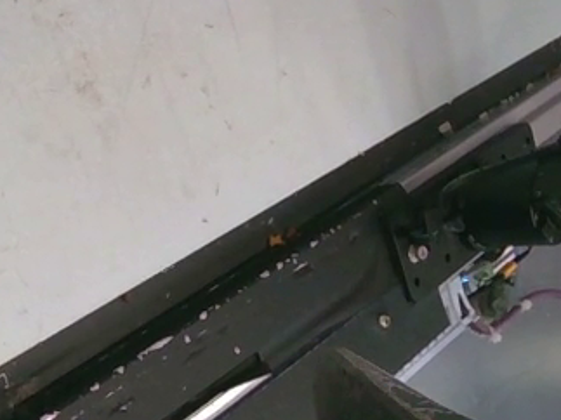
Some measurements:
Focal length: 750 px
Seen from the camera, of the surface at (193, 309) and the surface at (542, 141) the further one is the surface at (542, 141).
